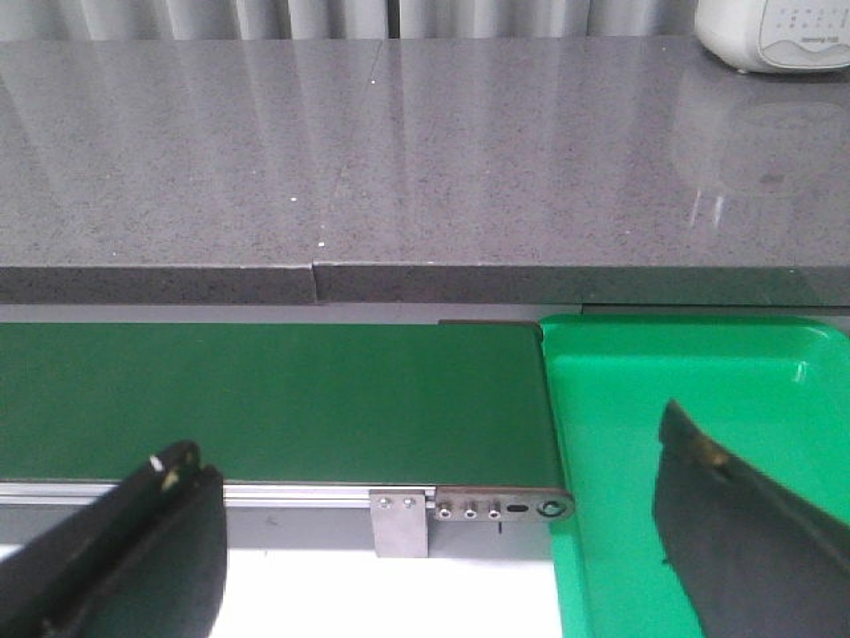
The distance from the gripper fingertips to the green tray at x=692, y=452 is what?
4.3 cm.
